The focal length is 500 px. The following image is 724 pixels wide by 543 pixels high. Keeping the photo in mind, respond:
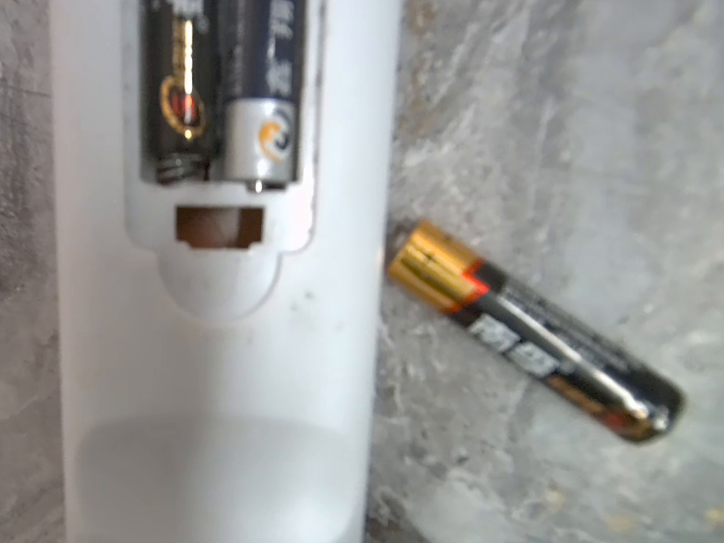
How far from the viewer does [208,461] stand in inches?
2.70

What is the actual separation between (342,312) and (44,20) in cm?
8.1

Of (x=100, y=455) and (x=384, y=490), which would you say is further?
(x=384, y=490)

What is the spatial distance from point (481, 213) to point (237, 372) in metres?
0.046

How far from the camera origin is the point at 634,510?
9.5cm

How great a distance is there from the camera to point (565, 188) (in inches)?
3.50

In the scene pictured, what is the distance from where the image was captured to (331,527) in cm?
7.6

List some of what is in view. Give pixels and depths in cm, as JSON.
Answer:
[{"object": "remote", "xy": [217, 385], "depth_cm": 6.8}]

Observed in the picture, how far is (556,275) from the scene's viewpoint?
91 millimetres

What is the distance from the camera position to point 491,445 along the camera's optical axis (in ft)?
0.311

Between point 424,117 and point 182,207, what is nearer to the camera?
point 182,207

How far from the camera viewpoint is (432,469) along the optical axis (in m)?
0.096

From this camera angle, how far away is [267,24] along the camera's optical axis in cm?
6.5

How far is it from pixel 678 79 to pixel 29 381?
128 millimetres

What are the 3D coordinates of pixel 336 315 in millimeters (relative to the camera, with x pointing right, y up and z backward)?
(-4, -6, -72)

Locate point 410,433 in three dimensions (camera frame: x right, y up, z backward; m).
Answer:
(0.008, -0.028, -0.095)

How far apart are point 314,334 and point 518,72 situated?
1.91 inches
